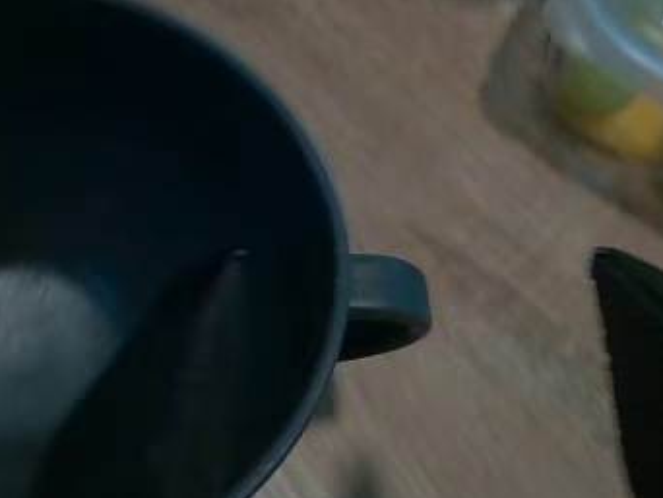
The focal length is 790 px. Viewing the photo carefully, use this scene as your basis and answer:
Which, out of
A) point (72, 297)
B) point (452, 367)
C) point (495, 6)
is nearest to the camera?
point (72, 297)

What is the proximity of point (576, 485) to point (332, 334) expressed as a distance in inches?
4.19

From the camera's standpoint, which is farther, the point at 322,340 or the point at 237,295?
the point at 322,340

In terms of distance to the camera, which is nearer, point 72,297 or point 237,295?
point 237,295

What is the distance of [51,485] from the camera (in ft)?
0.226

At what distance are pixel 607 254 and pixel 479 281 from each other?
11.8cm

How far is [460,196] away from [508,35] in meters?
0.080

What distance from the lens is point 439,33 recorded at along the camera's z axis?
0.875 feet

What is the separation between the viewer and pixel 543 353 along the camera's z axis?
8.45 inches

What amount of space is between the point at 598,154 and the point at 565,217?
0.109 feet

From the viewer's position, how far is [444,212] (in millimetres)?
229

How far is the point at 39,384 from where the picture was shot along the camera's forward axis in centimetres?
16.5

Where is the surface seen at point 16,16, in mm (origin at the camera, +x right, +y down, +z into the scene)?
(-57, -42, 138)

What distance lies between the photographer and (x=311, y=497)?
0.588ft

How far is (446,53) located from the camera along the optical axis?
26.3cm

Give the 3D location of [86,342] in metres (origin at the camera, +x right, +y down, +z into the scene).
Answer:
(-0.053, 0.020, 0.172)

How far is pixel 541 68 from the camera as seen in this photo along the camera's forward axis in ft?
0.892

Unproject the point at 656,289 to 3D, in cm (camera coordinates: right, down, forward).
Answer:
(3.8, 0.5, 9.1)

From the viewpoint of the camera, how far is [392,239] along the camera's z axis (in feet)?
0.718

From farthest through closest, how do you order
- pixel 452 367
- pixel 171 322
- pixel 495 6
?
pixel 495 6, pixel 452 367, pixel 171 322

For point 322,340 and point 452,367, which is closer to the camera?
point 322,340

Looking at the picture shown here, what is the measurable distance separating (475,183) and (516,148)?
0.077ft

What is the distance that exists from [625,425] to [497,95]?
0.182 m
